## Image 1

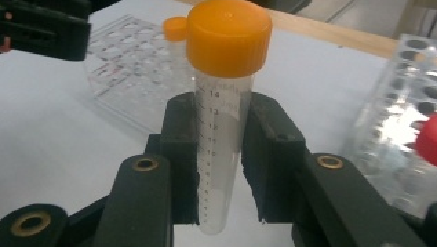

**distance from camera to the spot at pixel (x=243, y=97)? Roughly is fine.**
Somewhere near 8 centimetres.

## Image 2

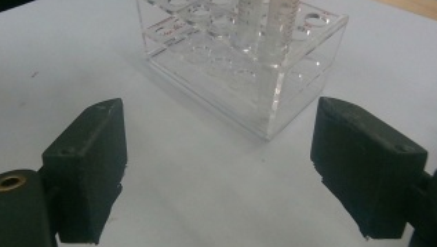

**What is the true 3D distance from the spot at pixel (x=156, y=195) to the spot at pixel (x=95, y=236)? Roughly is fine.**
13 centimetres

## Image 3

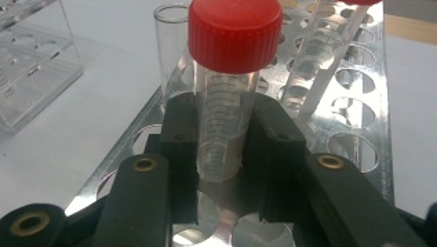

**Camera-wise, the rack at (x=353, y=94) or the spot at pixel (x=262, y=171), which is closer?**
The spot at pixel (x=262, y=171).

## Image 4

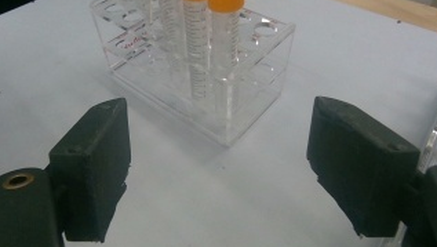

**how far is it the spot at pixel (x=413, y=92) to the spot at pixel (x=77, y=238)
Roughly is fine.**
roughly 31 centimetres

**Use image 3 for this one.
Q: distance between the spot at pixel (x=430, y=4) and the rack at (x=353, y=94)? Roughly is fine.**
The distance is about 219 centimetres.

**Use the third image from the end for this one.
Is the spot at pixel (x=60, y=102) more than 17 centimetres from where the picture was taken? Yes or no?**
yes

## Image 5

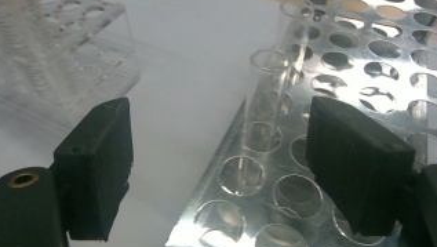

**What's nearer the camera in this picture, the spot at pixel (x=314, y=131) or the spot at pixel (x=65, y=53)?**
The spot at pixel (x=314, y=131), by the look of it.

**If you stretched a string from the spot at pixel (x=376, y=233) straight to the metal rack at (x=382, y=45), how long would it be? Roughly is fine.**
About 15 centimetres apart.

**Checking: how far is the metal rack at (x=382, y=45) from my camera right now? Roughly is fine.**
Estimated at 19 centimetres.

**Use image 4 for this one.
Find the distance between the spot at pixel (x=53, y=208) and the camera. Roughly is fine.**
Roughly 6 centimetres from the viewpoint.

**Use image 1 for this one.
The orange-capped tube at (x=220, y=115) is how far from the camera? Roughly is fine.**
Looks like 8 centimetres.

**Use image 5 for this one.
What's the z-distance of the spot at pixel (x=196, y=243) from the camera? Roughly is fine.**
The camera is 11 centimetres from the spot at pixel (x=196, y=243).

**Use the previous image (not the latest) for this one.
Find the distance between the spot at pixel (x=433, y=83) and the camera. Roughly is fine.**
Roughly 29 centimetres.

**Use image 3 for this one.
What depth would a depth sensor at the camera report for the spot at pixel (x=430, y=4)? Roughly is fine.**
About 185 centimetres.

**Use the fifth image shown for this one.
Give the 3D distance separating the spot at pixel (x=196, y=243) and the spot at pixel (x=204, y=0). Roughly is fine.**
It comes to 32 centimetres.

